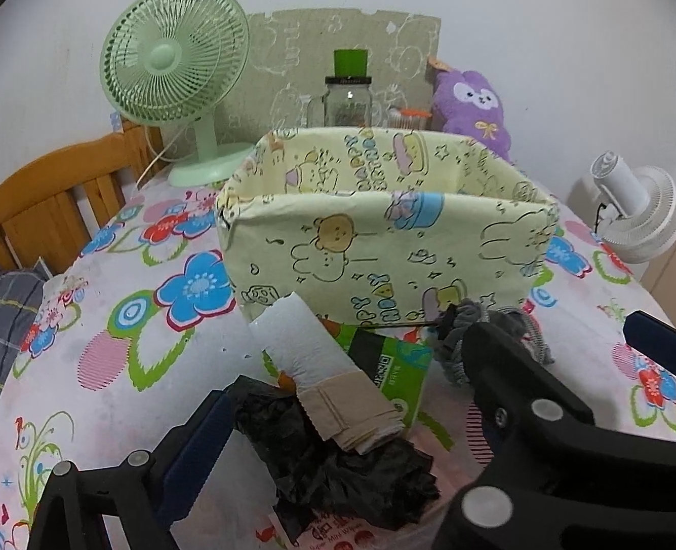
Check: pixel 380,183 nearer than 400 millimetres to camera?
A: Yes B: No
A
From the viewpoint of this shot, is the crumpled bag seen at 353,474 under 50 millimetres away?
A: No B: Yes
A
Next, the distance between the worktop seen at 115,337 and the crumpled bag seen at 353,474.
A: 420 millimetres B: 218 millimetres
B
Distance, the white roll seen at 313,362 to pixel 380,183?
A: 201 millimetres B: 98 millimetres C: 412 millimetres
A
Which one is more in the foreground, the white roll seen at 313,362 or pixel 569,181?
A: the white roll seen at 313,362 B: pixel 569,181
A
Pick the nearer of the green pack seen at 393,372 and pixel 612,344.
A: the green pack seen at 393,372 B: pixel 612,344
A
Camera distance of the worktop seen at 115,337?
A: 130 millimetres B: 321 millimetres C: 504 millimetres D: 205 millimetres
D
